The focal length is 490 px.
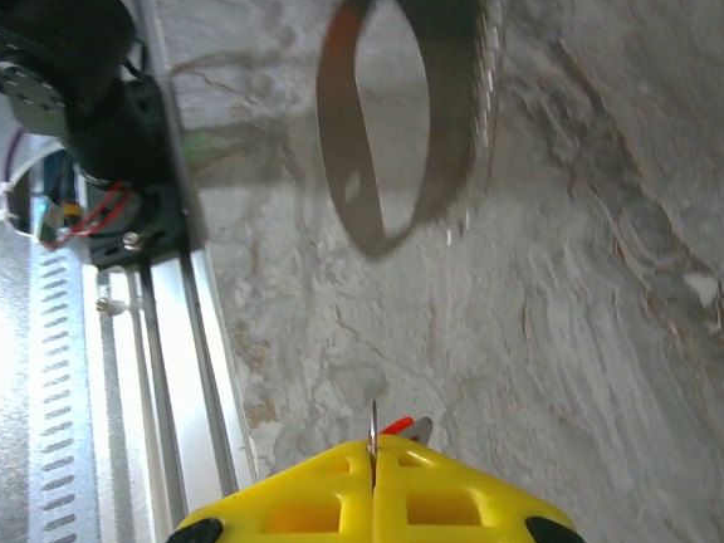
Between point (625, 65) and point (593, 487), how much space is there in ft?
1.101

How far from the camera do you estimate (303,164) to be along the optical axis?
0.387 metres

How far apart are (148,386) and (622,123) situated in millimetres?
388

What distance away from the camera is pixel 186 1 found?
522mm

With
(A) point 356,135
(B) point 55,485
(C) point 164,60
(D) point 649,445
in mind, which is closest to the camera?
(D) point 649,445

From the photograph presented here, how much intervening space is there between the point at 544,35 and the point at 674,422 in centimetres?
33.8

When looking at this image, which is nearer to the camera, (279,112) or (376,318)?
(376,318)

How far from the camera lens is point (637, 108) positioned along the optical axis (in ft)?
1.240

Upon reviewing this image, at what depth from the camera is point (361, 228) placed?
0.350 meters

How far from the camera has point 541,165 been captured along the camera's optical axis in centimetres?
36.0

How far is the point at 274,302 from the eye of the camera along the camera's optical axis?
1.076 feet

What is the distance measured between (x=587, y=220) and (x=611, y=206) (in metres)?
0.021

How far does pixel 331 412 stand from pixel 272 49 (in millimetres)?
348

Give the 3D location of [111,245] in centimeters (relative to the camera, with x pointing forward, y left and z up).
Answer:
(36.0, 18.4, 1.9)

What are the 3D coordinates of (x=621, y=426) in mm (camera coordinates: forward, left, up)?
(264, -142, -85)

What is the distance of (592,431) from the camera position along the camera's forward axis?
0.868 feet

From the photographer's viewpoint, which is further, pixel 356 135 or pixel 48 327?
pixel 356 135

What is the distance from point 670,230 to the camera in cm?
32.2

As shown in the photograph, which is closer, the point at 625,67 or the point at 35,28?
the point at 35,28

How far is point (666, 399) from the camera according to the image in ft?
0.882

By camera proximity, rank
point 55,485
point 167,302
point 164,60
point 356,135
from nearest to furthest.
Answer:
1. point 55,485
2. point 167,302
3. point 356,135
4. point 164,60

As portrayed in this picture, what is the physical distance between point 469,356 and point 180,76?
0.369 m

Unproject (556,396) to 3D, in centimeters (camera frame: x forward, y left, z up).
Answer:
(27.6, -11.1, -7.1)
